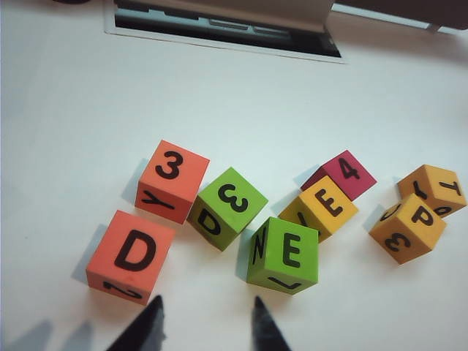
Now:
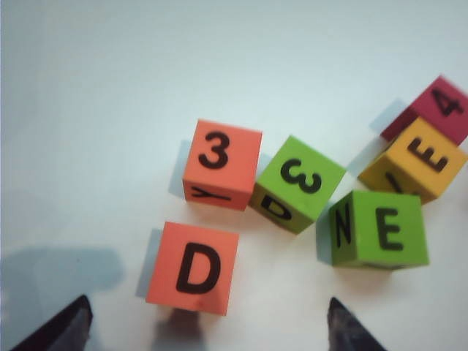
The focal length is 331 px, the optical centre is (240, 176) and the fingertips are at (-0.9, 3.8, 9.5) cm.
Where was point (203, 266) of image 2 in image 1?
[140, 250]
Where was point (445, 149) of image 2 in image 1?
[342, 201]
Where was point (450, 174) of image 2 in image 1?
[343, 220]
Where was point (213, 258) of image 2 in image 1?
[150, 245]
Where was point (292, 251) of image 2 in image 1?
[216, 263]
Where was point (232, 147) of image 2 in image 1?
[184, 165]
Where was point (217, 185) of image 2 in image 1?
[166, 191]
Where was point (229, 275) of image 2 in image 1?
[160, 262]
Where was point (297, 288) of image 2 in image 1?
[214, 294]
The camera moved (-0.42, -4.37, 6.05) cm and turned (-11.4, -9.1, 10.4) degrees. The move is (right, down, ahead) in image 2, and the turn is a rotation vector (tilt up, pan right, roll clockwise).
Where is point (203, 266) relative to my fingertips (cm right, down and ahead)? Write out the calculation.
Same point in image 1: (140, 250)
Lens distortion: small
Without the rotation = (140, 250) rotated by (11.4, 9.1, -10.4) degrees = (205, 193)
Shift in y = 193 − 266 = -73 px
Pixels from centre = 193 − 176 = 17 px
Depth = (focal length × move down − pixels from centre × move ahead) / shift = (331 × (-4.37) − 17 × 6.05) / (-73) = (-1446.47 − 102.85) / (-73) = -1549.32 / (-73) = 21.2 cm
Right of the camera = (x − centre x) × depth / focal length = (203 − 240) × 21.2 / 331 = -2.4 cm
Down from the camera = (y − centre y) × depth / focal length = (266 − 176) × 21.2 / 331 = 5.8 cm
From the fingertips = (right, down, depth) − fingertips = (-2.4, 5.8, 21.2) − (-0.9, 3.8, 9.5) = (-1.5, 2.0, 11.7) cm
Would closing now pinch that exact spot? no
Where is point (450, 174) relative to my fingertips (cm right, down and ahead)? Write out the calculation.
Same point in image 1: (343, 220)
Lens distortion: small
Without the rotation = (343, 220) rotated by (11.4, 9.1, -10.4) degrees = (405, 129)
Shift in x = 405 − 450 = -45 px
Pixels from centre = 405 − 240 = 165 px
Depth = (focal length × move right − pixels from centre × move ahead) / shift = (331 × (-0.42) − 165 × 6.05) / (-45) = (-139.02 − 998.25) / (-45) = -1137.27 / (-45) = 25.3 cm
Right of the camera = (x − centre x) × depth / focal length = (450 − 240) × 25.3 / 331 = 16.1 cm
Down from the camera = (y − centre y) × depth / focal length = (174 − 176) × 25.3 / 331 = -0.2 cm
From the fingertips = (right, down, depth) − fingertips = (16.1, -0.2, 25.3) − (-0.9, 3.8, 9.5) = (17.0, -4.0, 15.8) cm
Would closing now pinch that exact spot? no
